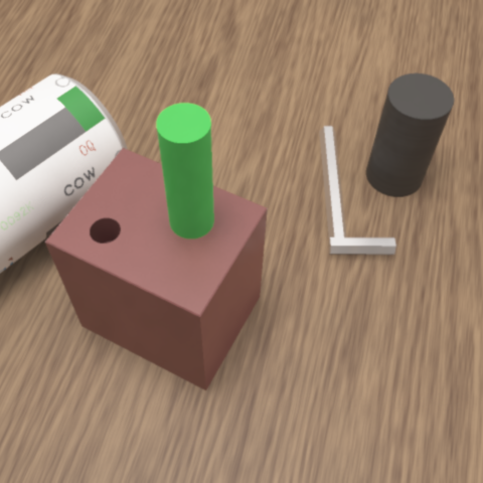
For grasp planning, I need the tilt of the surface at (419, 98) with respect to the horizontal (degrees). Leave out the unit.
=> 0
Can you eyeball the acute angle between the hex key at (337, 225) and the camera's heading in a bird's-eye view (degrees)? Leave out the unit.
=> 1
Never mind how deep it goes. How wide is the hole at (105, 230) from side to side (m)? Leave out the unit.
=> 0.013
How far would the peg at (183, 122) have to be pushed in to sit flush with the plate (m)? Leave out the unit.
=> 0.056
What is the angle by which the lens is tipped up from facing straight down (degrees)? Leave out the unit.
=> 34
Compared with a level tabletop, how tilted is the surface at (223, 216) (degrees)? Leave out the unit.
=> 0
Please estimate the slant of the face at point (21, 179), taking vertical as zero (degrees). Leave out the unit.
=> 45
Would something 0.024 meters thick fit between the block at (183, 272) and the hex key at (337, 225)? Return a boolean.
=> True
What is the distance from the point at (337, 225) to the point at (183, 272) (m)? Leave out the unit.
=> 0.122
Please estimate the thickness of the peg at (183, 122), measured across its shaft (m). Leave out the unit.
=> 0.018
